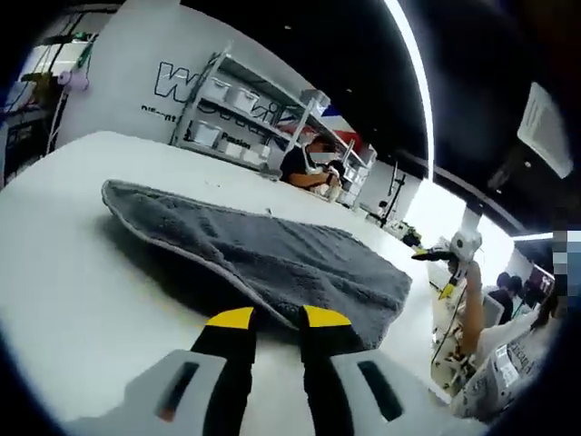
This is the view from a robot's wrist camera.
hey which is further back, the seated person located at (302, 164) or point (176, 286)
the seated person located at (302, 164)

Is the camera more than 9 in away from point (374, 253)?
yep

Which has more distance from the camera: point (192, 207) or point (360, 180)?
point (360, 180)

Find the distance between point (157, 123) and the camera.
71.2 in

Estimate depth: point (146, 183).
11.0 in

